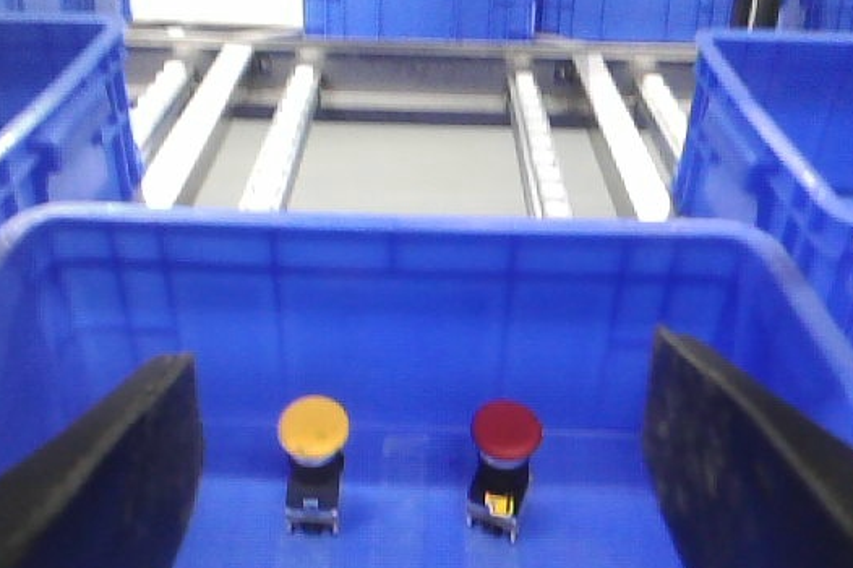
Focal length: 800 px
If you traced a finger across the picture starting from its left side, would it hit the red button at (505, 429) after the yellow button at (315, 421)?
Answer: yes
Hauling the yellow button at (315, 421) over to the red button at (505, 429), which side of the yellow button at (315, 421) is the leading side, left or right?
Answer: right
